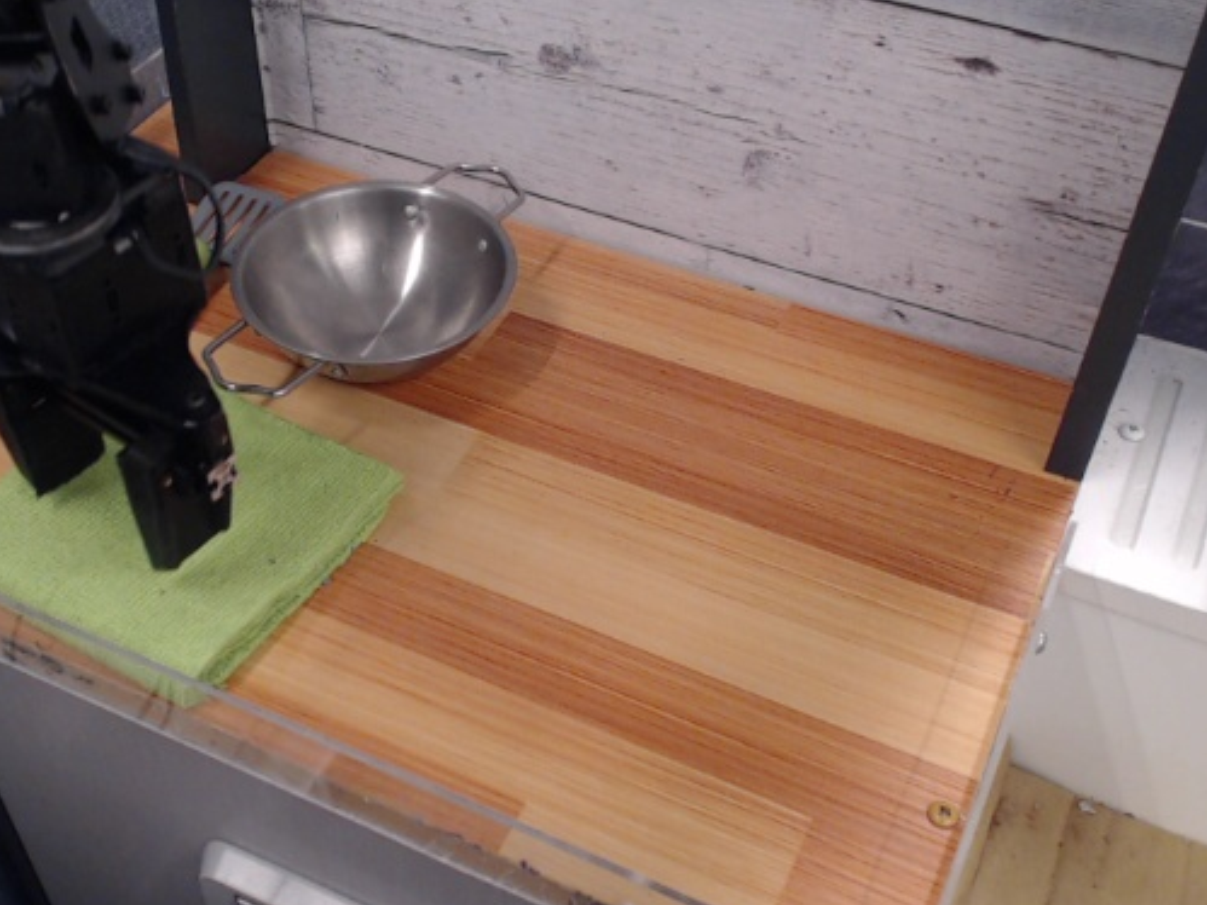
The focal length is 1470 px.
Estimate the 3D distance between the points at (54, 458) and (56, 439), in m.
0.007
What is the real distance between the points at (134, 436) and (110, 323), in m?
0.03
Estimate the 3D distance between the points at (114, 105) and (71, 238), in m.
0.04
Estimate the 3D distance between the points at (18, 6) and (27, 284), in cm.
8.2
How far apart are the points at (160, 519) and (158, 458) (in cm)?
2.3
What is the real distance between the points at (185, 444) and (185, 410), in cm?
1.7
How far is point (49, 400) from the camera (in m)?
0.44
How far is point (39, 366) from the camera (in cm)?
39.5
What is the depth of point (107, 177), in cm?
37.7
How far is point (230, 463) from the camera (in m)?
0.40
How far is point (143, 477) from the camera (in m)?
0.39
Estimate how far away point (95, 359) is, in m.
0.39
